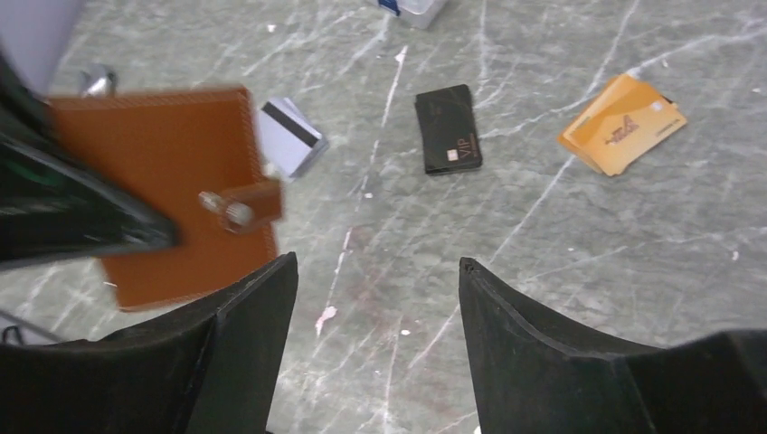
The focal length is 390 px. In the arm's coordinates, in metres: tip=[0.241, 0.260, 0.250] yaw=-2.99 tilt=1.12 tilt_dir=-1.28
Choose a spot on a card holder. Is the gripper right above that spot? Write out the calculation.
Card holder: at (166, 140)
Going straight down, the gripper lands at: (451, 290)
Offset right in the picture ~ -0.087 m
Offset up in the picture ~ 0.053 m
Picture right, in the arm's axes = (cos(yaw), sin(yaw)) = (cos(-2.99), sin(-2.99)) = (-0.989, -0.151)
Picture up, in the arm's axes = (-sin(yaw), cos(yaw)) = (0.151, -0.989)
Move = offset right * picture right + offset up * picture up = -0.087 * (-0.989, -0.151) + 0.053 * (0.151, -0.989) = (0.094, -0.039) m
New position = tip + move = (0.241, 0.260) + (0.094, -0.039) = (0.335, 0.221) m
Length of the move = sqrt(0.094**2 + (-0.039)**2) = 0.102 m
Lined up (within 0.02 m)? 0.102 >= 0.02, so no
